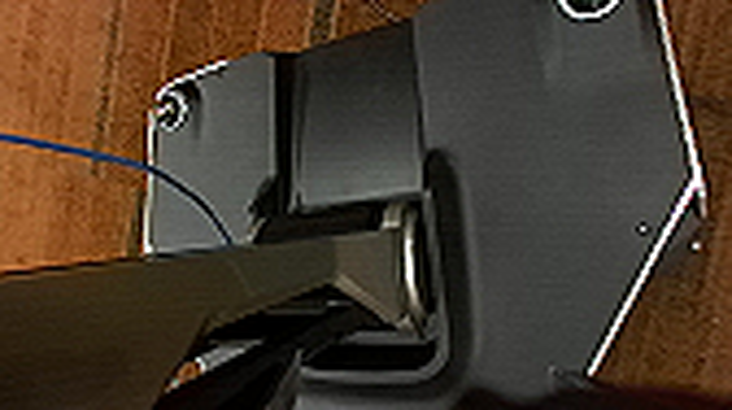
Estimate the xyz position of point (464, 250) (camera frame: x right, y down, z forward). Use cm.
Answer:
(9.5, 4.4, 37.7)

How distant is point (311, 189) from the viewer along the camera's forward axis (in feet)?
1.628

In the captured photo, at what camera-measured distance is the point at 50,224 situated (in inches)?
43.54

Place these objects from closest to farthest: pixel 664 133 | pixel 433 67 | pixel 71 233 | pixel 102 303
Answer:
pixel 102 303
pixel 664 133
pixel 433 67
pixel 71 233

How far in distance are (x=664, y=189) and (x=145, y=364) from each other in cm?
39.1

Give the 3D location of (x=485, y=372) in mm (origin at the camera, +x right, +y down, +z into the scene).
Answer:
(109, 152, 355)

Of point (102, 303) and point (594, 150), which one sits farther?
point (594, 150)

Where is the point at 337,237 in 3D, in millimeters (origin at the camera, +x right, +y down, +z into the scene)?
(-19, 22, 268)

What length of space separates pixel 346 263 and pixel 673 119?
31.0cm

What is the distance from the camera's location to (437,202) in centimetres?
39.3

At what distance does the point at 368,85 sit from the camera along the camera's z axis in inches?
19.59

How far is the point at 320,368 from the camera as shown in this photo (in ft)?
1.282

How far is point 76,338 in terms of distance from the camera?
10.9 centimetres

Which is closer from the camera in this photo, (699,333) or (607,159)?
(607,159)

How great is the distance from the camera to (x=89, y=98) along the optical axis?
3.409 feet

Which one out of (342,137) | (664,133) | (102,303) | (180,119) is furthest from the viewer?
(180,119)

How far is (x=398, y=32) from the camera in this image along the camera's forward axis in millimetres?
499

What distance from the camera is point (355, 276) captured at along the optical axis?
0.277 m

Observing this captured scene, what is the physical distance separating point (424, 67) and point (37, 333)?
0.402 m

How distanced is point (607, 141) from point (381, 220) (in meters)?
0.218

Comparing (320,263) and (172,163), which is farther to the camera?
(172,163)

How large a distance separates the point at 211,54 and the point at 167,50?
0.137 metres

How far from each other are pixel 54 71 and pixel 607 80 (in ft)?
4.372
